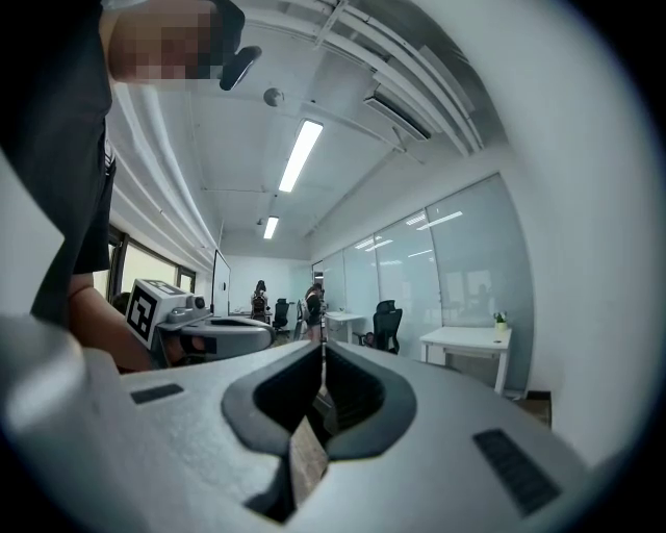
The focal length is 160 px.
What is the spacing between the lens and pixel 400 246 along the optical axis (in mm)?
2358

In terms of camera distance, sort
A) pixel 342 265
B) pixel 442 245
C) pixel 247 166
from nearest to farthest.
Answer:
pixel 442 245 → pixel 247 166 → pixel 342 265

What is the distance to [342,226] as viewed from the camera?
378.7 cm

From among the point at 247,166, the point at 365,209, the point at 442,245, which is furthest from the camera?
the point at 365,209

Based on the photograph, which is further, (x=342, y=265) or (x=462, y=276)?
(x=342, y=265)

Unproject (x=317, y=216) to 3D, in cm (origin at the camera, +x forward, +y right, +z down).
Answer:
(403.7, -35.2, -130.9)

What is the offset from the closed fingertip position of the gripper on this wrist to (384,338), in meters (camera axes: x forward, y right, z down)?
(1.810, 0.720, 0.932)

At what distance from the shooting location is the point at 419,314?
199.2 cm

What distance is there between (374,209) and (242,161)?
8.006 ft

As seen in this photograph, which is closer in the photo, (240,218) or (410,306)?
(410,306)

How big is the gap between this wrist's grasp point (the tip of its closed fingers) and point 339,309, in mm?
3813

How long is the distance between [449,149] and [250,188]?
337.7 cm

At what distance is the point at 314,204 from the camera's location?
3518 millimetres

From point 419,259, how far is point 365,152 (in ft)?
6.155

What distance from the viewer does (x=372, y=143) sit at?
198.2 centimetres

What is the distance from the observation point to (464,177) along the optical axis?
144.2cm

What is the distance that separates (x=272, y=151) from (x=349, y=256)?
254.2 centimetres

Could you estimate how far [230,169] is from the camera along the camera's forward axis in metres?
2.081

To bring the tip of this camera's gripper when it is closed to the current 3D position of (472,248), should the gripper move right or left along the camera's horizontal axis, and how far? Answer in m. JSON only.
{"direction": "right", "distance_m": 1.636}

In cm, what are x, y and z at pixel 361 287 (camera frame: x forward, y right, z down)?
(313.2, 62.2, 46.3)

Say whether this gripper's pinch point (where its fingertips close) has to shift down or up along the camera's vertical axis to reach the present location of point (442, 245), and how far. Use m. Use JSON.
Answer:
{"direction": "up", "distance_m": 0.311}

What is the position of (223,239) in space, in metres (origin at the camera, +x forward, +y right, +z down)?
(4.090, -3.212, -0.752)

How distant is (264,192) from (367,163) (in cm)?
197.6

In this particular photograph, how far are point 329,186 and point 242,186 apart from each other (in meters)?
1.689

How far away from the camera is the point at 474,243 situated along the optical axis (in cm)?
141.6

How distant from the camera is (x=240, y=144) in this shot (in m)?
1.700

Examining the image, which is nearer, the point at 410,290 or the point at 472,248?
the point at 472,248
